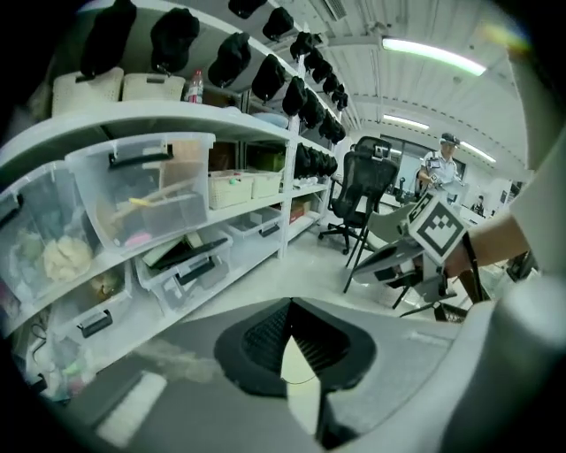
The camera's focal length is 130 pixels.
range the spot at (212, 266) to the spot at (225, 166) (m): 0.979
the spot at (318, 279) depth (m): 1.069
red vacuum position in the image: Not in the image
office chair in frame: Yes
